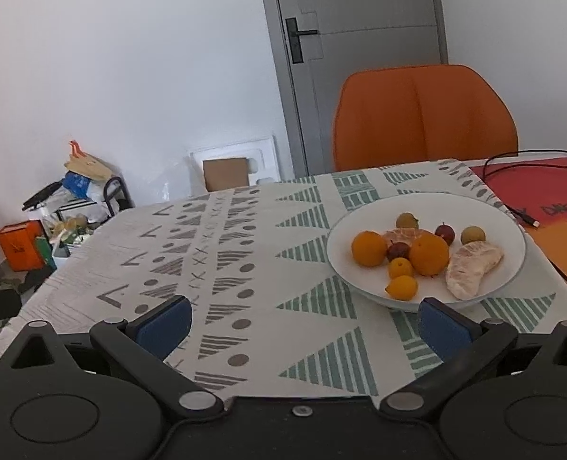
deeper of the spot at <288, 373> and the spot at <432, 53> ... The spot at <432, 53>
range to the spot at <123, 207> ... 192.4 centimeters
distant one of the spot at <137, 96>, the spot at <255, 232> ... The spot at <137, 96>
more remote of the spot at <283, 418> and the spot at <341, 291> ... The spot at <341, 291>
